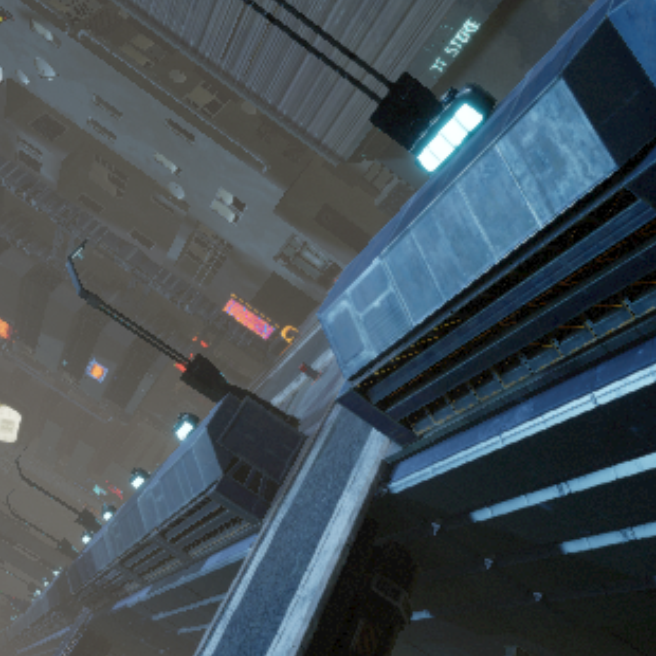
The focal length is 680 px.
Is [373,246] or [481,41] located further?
[481,41]

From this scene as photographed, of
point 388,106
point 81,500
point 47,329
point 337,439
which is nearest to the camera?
point 388,106

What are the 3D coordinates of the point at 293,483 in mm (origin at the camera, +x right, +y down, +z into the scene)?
(-602, 2972, 14443)

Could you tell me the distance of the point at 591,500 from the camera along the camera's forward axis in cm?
759

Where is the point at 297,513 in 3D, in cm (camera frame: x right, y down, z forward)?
(-45, 309, 1264)

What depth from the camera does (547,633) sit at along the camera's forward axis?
38.6 ft

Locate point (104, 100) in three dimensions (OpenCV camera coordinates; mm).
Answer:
(-8651, -9016, 26502)

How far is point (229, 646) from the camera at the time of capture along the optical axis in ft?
37.8

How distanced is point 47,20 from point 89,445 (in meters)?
40.1

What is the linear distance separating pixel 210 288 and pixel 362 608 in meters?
24.8

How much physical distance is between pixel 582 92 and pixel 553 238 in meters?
1.24

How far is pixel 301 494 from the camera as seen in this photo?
43.3ft

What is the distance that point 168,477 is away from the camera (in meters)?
17.2

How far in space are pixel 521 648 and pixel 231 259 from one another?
70.9 feet

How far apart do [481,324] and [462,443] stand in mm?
2029

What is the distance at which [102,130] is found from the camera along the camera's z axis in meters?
28.3

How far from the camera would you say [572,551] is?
8.71 m

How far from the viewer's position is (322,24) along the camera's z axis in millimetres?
17383

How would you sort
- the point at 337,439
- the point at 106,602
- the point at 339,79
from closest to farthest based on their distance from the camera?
1. the point at 337,439
2. the point at 339,79
3. the point at 106,602

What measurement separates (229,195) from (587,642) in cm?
2100

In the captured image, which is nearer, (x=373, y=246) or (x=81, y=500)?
(x=373, y=246)

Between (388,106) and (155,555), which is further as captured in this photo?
(155,555)

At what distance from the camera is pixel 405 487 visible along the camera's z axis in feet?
31.1
